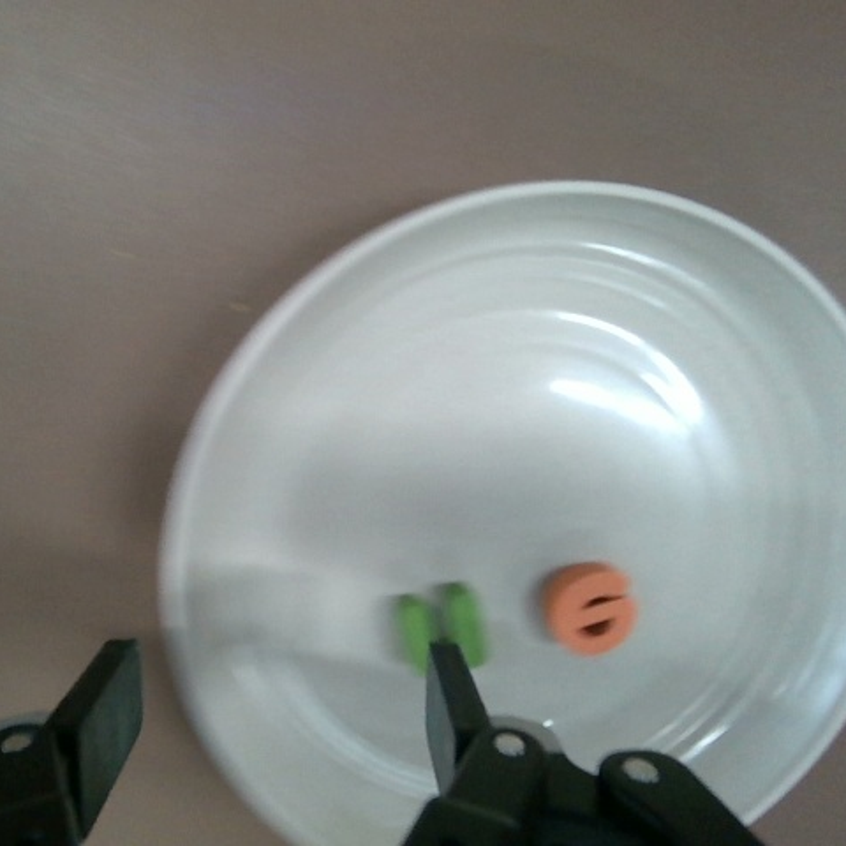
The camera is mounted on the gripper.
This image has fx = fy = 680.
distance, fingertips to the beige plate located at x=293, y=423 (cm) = 6.2
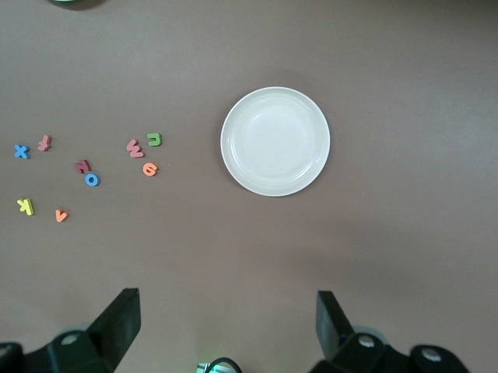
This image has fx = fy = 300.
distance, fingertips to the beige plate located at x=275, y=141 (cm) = 43.2
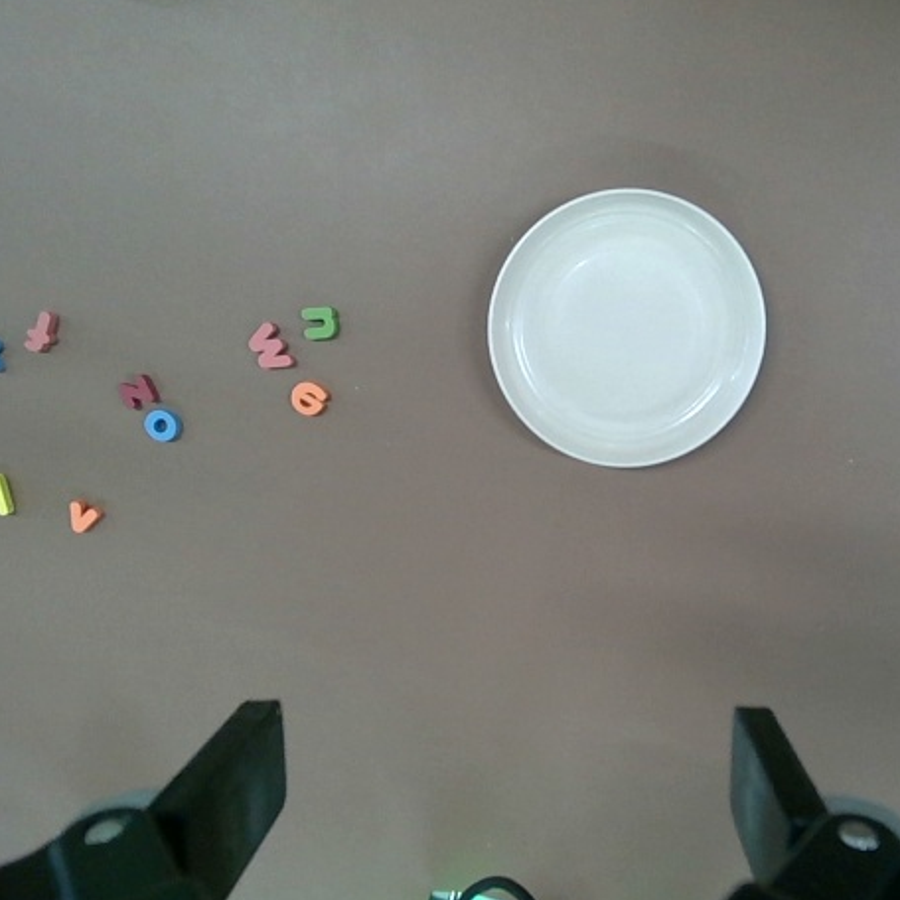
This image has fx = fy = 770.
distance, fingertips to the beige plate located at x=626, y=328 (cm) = 43.2
